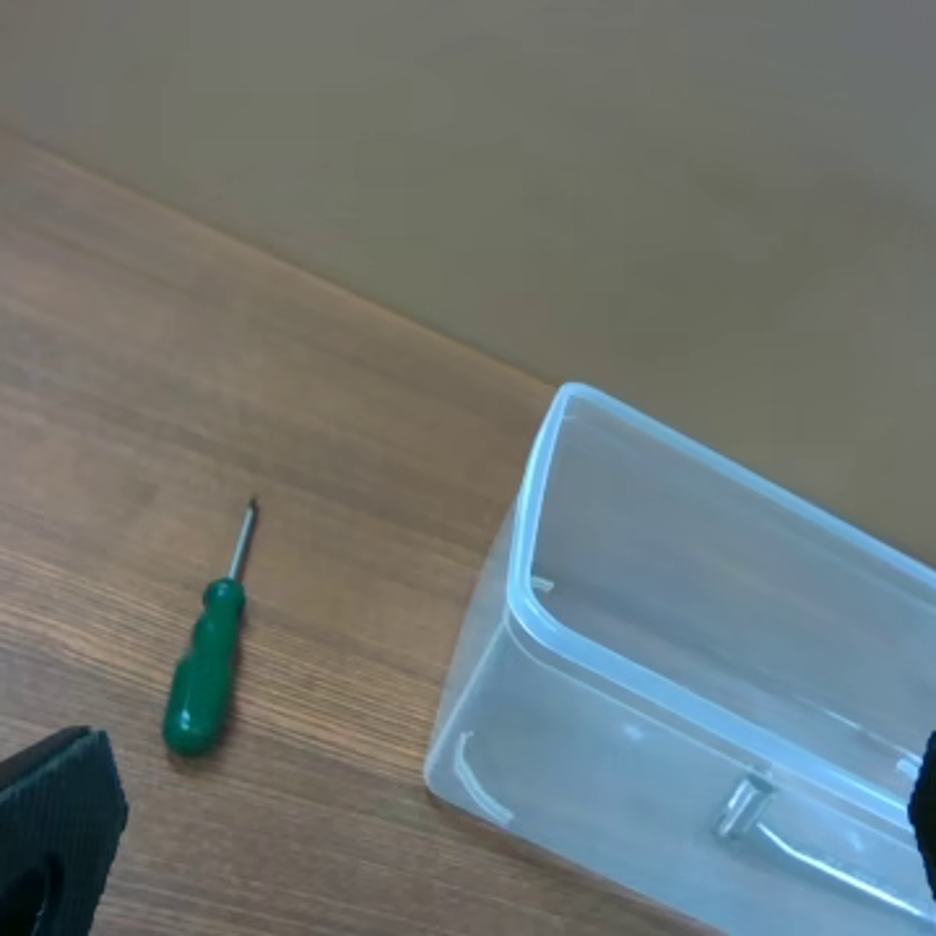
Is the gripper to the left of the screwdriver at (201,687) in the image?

no

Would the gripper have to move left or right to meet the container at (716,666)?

Right.

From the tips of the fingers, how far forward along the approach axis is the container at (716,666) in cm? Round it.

28 cm ahead.

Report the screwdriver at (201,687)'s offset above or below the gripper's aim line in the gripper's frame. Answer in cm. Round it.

Move the gripper 11 cm down.

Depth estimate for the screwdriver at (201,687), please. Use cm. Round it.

27 cm, roughly.

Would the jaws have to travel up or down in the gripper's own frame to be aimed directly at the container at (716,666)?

You'd move down.

